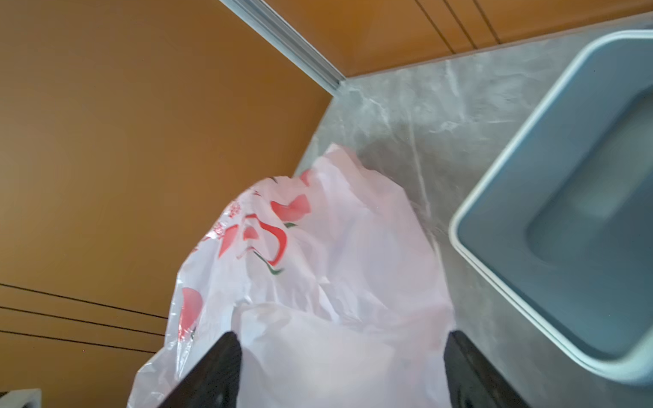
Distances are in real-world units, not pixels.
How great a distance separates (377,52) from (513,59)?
273mm

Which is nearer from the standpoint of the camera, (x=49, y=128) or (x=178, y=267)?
(x=49, y=128)

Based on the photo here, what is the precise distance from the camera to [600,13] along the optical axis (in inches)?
10.25

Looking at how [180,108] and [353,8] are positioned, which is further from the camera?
[180,108]

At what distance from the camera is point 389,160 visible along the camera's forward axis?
40.9cm

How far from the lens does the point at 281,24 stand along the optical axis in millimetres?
601

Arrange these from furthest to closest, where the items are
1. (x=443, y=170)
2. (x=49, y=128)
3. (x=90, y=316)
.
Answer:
1. (x=90, y=316)
2. (x=49, y=128)
3. (x=443, y=170)

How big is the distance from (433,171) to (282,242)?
0.19 metres

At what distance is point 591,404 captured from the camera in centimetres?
17.0

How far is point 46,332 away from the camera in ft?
1.90

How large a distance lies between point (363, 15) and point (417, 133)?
0.728 ft

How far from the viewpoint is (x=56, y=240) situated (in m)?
0.55

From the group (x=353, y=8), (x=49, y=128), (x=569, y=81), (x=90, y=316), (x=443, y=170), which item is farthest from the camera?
(x=90, y=316)

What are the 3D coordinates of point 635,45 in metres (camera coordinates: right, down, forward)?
(0.198, -0.094, 0.164)

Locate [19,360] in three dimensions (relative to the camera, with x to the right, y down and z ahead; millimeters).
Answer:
(-542, 257, 574)

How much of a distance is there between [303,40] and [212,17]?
0.18 metres

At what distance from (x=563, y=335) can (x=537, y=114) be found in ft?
0.46

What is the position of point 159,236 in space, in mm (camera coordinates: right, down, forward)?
(-337, 58, 619)

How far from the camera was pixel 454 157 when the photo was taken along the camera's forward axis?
319 millimetres

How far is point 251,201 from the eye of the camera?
0.32m

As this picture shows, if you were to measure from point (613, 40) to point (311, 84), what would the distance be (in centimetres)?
58.4

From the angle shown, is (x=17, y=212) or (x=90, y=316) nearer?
(x=17, y=212)

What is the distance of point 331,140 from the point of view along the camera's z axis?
576 millimetres
